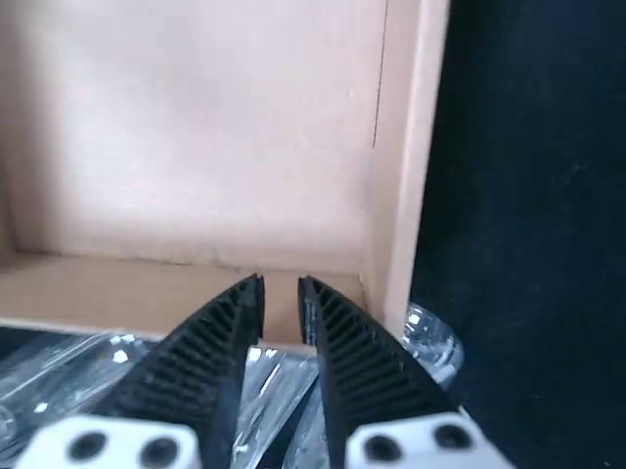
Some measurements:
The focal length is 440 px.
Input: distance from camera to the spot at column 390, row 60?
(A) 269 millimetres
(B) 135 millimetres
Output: (B)
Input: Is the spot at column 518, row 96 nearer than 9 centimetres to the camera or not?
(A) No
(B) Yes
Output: (A)
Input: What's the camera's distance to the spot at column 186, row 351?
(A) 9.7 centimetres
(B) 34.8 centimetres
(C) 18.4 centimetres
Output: (A)
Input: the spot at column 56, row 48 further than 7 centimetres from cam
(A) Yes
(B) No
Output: (A)
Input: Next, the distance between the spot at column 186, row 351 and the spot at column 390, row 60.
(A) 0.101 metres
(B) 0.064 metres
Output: (A)
